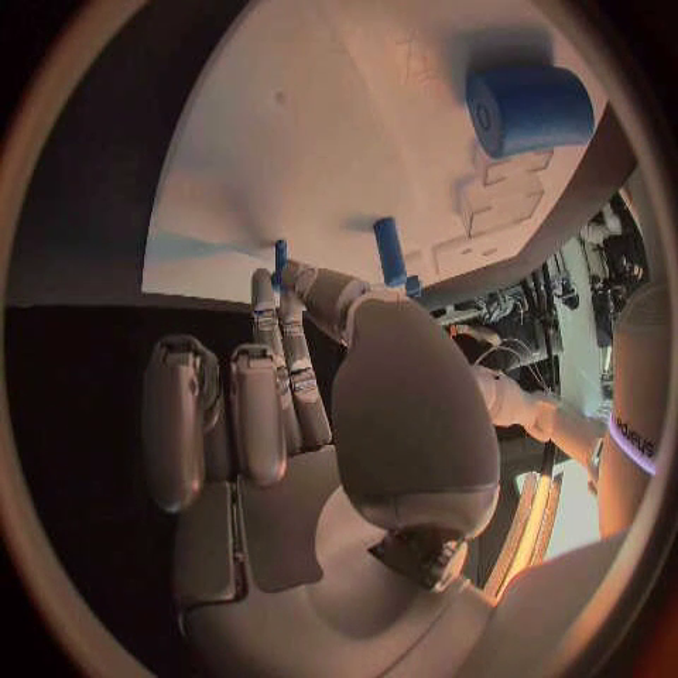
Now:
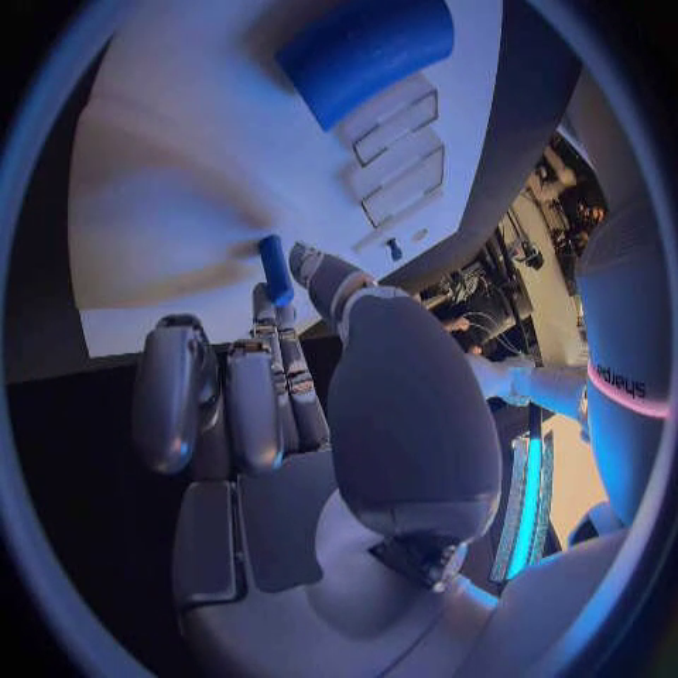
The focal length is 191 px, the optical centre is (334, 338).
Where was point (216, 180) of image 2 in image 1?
[367, 144]
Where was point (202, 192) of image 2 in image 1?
[349, 150]
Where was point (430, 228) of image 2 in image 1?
[499, 248]
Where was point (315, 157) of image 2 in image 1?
[449, 162]
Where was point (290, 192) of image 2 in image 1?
[416, 183]
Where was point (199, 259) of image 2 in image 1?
[309, 215]
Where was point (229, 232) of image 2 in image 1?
[350, 199]
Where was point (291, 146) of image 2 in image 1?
[438, 144]
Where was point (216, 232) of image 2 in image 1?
[339, 194]
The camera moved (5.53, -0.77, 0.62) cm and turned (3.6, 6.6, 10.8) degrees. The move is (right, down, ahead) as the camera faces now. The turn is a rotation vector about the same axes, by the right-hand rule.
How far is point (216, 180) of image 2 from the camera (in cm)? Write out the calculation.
Same point in image 1: (367, 144)
Lens distortion: too large to triangulate
Depth by eye ~ 7.6 cm
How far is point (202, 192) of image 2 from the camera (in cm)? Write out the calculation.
Same point in image 1: (349, 150)
Lens distortion: too large to triangulate
Depth by eye ~ 7.7 cm
